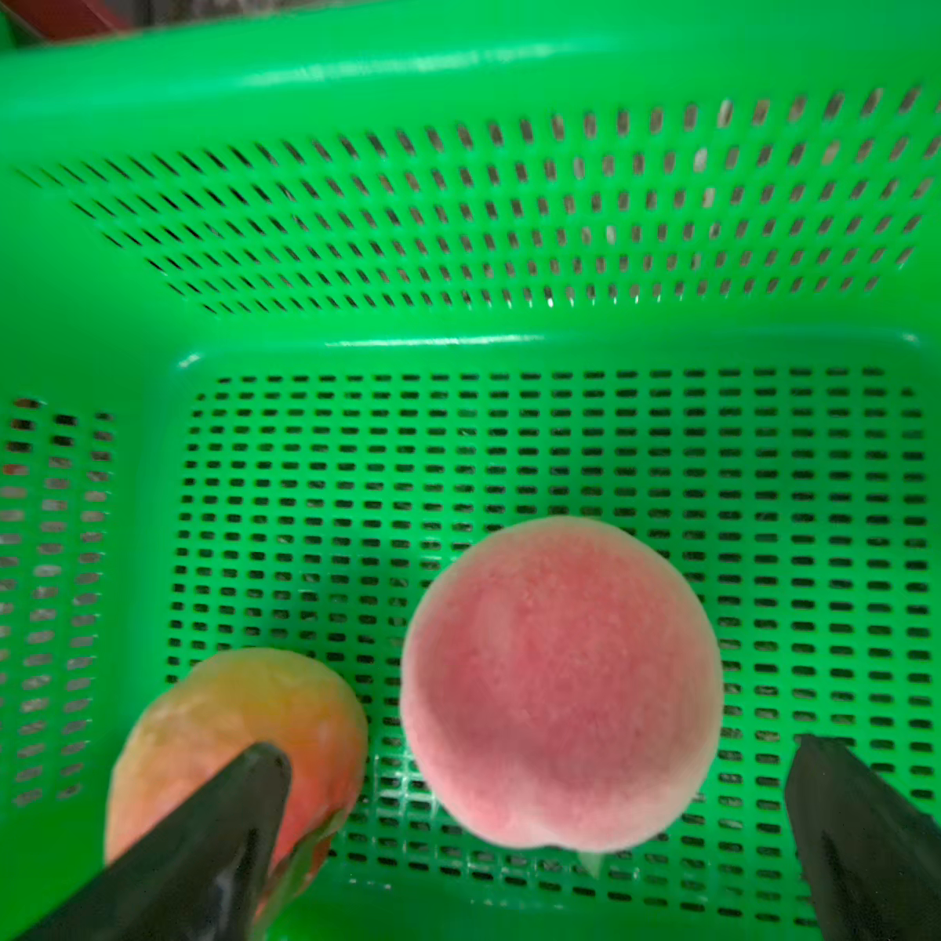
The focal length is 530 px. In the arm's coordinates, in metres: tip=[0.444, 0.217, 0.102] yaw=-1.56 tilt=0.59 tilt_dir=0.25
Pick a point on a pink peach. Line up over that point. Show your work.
Pink peach: at (561, 685)
Spot straight below the gripper: (555, 738)
Offset right in the picture: about 0.001 m
Offset up in the picture: about 0.010 m
Picture right, in the arm's axes = (cos(yaw), sin(yaw)) = (cos(-1.56), sin(-1.56)) = (0.011, -1.000)
Picture up, in the arm's axes = (-sin(yaw), cos(yaw)) = (1.000, 0.011)
Move = offset right * picture right + offset up * picture up = 0.001 * (0.011, -1.000) + 0.010 * (1.000, 0.011) = (0.010, -0.001) m
New position = tip + move = (0.444, 0.217) + (0.010, -0.001) = (0.454, 0.216) m
Distance to move = sqrt(0.010^2 + (-0.001)^2) = 0.010 m
Lined up before moving (within 0.02 m)? 0.010 < 0.02, so yes
